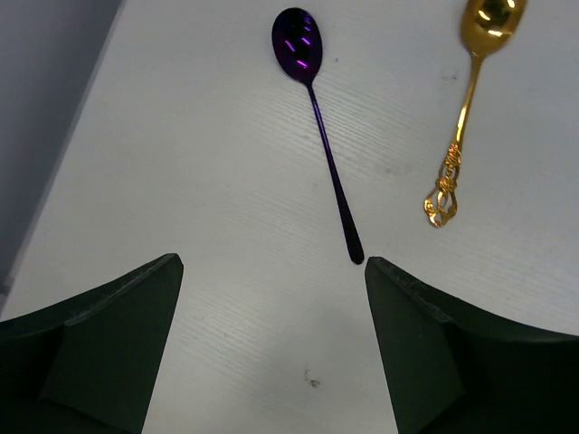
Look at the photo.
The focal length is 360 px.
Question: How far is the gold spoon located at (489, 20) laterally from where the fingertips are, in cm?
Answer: Right: 15.6 cm

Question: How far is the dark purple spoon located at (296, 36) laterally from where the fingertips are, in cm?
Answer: Right: 1.2 cm

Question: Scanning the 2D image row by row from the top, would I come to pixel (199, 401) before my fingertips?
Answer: No

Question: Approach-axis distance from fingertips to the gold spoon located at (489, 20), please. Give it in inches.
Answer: 7.9 in

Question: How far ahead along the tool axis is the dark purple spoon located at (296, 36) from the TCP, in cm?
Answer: 20.2 cm

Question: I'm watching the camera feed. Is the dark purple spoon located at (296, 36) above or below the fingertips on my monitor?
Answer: Above

